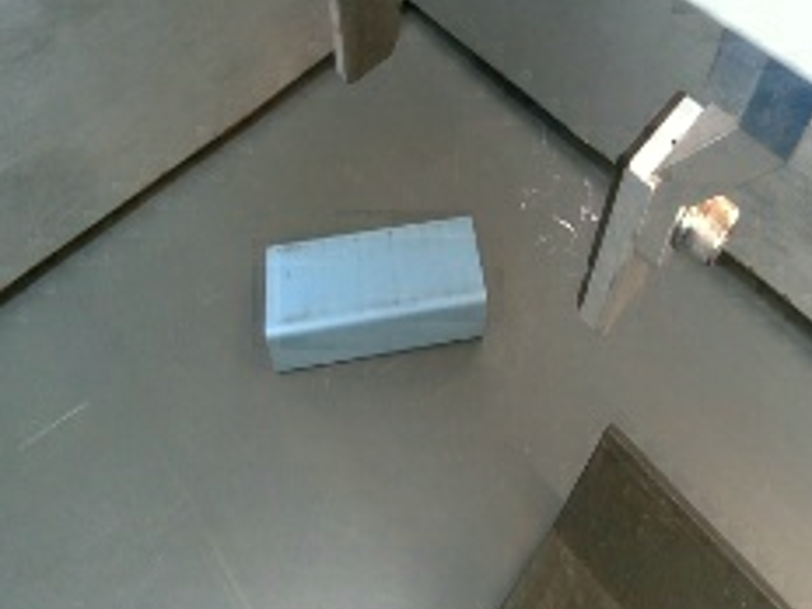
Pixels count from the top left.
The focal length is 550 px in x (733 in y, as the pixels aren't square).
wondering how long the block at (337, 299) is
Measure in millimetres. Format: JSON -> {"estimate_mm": 96}
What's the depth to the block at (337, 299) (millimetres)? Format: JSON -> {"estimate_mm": 249}
